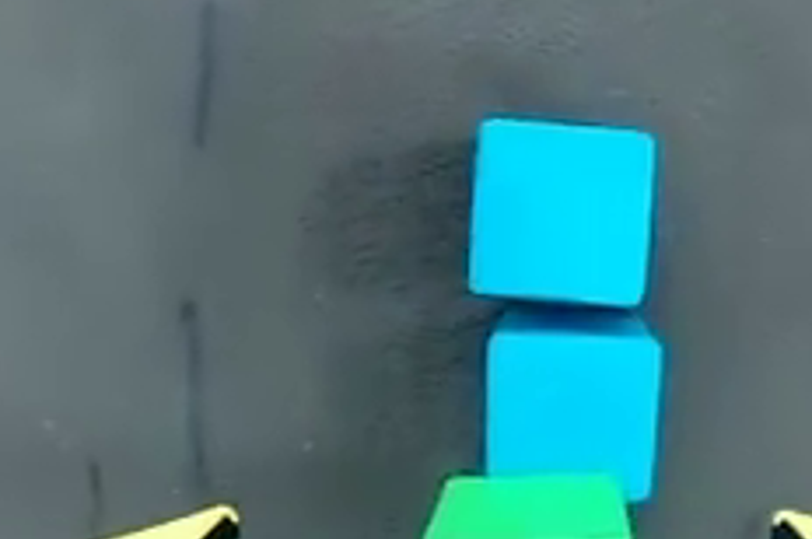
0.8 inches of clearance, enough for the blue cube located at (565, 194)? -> No.
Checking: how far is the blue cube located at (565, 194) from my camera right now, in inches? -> ~4.9 inches.
